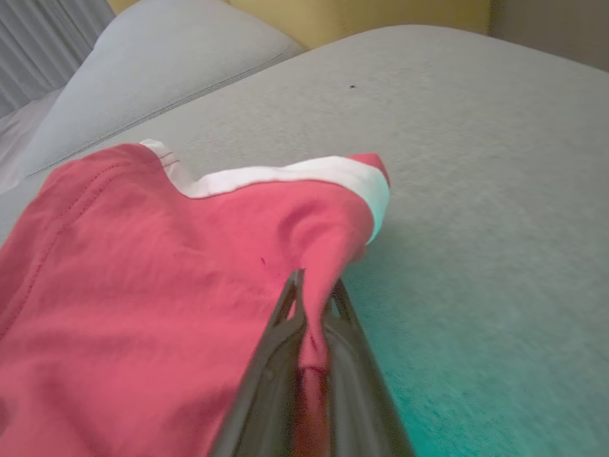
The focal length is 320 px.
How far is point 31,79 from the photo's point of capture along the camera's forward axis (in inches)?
115.89

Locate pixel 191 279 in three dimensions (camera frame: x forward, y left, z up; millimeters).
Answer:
(125, 45, -20)

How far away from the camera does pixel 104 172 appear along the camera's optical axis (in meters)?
0.157

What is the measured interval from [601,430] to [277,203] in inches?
5.18

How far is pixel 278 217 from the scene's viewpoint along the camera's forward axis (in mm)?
124

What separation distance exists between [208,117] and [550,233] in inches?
10.99

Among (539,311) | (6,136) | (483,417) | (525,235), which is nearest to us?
(483,417)

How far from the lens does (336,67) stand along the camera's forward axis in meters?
0.312

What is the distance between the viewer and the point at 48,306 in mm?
132

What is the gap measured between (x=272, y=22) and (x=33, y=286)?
77.4 cm

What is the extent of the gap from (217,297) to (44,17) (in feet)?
12.645

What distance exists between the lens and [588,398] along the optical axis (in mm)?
93

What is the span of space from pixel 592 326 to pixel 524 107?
14.3cm

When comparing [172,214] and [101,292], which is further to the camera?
[172,214]

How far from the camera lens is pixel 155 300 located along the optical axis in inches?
4.94

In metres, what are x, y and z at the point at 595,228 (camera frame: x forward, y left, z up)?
(0.130, -0.125, 0.000)

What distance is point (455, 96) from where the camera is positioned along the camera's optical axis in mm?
219

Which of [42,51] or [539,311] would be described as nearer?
[539,311]

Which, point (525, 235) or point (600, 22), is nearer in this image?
point (525, 235)

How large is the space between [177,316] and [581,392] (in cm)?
14.2

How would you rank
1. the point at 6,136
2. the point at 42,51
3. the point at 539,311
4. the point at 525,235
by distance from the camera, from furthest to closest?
the point at 42,51
the point at 6,136
the point at 525,235
the point at 539,311

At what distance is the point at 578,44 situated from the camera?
481 mm

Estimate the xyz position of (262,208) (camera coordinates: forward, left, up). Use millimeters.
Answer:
(135, 18, 8)
